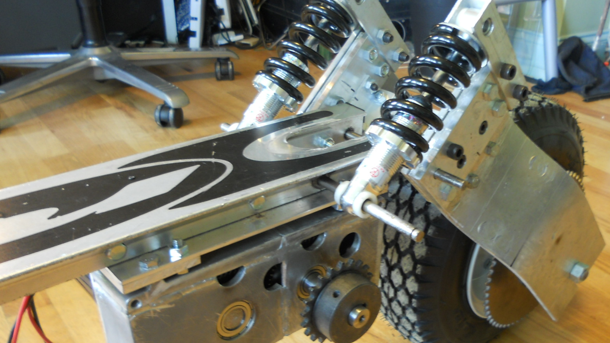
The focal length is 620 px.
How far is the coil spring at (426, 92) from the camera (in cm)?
46.2
